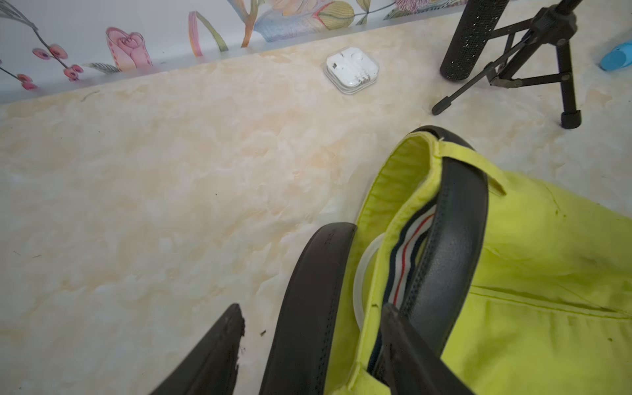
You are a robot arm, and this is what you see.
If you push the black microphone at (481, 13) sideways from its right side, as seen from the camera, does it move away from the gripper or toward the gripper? Toward the gripper
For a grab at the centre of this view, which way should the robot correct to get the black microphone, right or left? Right
